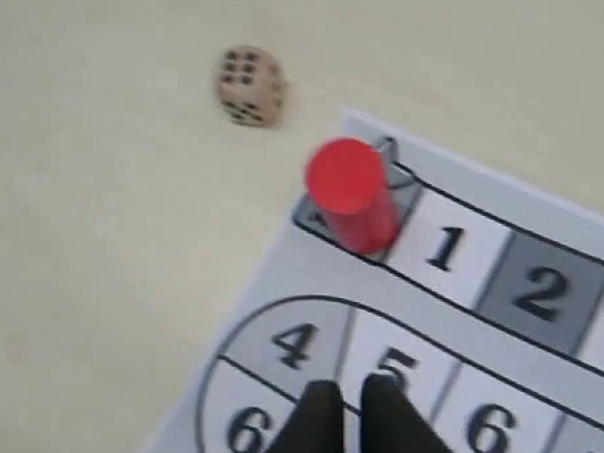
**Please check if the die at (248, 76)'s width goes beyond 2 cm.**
yep

